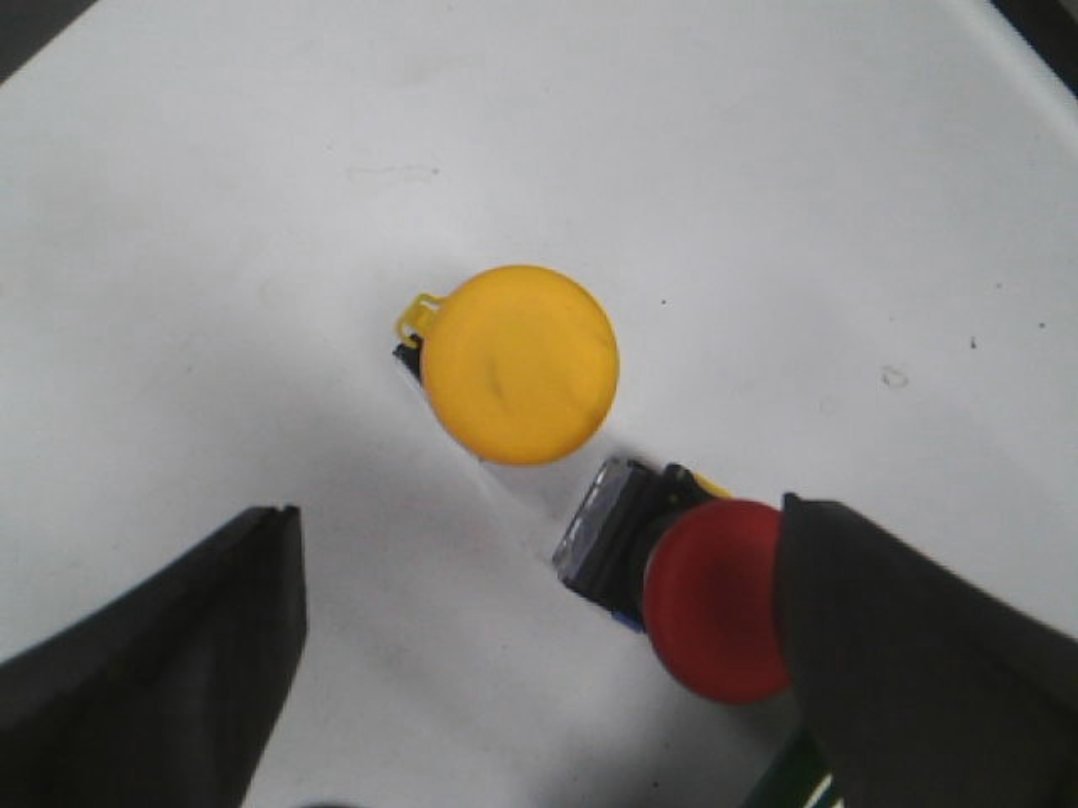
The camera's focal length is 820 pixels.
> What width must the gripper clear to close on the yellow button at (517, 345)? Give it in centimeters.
Probably around 3.8 centimeters.
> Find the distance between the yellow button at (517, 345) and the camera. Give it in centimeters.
The yellow button at (517, 345) sits about 15.9 centimeters away.
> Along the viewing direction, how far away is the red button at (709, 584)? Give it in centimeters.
Depth: 16.4 centimeters.
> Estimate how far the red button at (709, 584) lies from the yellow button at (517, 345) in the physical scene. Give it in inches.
Somewhere around 2.4 inches.
